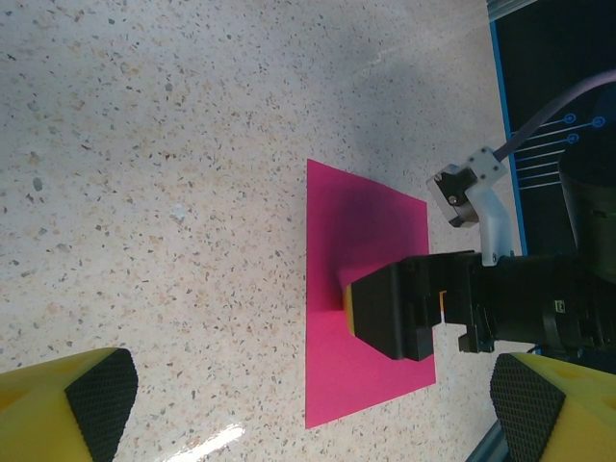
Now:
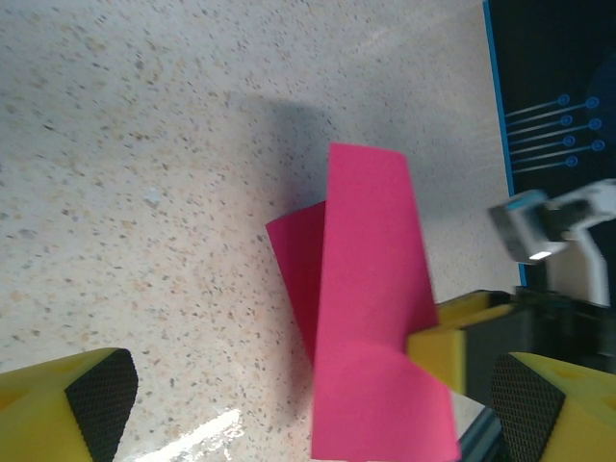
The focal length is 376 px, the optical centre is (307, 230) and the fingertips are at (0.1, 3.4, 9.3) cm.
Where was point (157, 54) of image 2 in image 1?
[185, 77]
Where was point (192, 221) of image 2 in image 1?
[215, 237]
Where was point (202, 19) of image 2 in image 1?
[227, 43]
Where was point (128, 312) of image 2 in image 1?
[154, 324]
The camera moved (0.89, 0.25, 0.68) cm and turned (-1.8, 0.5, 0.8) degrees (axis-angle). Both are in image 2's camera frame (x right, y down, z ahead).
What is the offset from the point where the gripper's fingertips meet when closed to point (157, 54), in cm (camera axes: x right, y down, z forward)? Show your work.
Same point in image 1: (185, 77)
Lens distortion: small
Corrected for the turn = (185, 77) rotated by (1.8, -0.5, -0.8) degrees = (177, 64)
Shift in x = 177 - 157 = 20 px
Pixels from centre = 177 - 307 = -130 px
Depth = (focal length * move right - pixels from centre * move ahead) / shift = (376 * 0.89 - (-130) * 0.68) / 20 = (334.64 - (-88.4)) / 20 = 423.04 / 20 = 21.2 cm
Right of the camera: about -8.6 cm
Down from the camera: about -10.0 cm
Offset = (right, down, depth) - fingertips = (-8.6, -10.0, 21.2) - (0.1, 3.4, 9.3) = (-8.7, -13.4, 11.9) cm
Between the fingers? no
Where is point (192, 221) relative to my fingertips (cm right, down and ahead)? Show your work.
Same point in image 1: (215, 237)
Lens distortion: small
Corrected for the turn = (215, 237) rotated by (1.8, -0.5, -0.8) degrees = (212, 226)
Shift in x = 212 - 192 = 20 px
Pixels from centre = 212 - 307 = -95 px
Depth = (focal length * move right - pixels from centre * move ahead) / shift = (376 * 0.89 - (-95) * 0.68) / 20 = (334.64 - (-64.6)) / 20 = 399.24 / 20 = 20.0 cm
Right of the camera = (x - centre x) * depth / focal length = (192 - 307) * 20.0 / 376 = -6.1 cm
Down from the camera = (y - centre y) * depth / focal length = (221 - 230) * 20.0 / 376 = -0.5 cm
Offset = (right, down, depth) - fingertips = (-6.1, -0.5, 20.0) - (0.1, 3.4, 9.3) = (-6.2, -3.9, 10.7) cm
Between the fingers? no
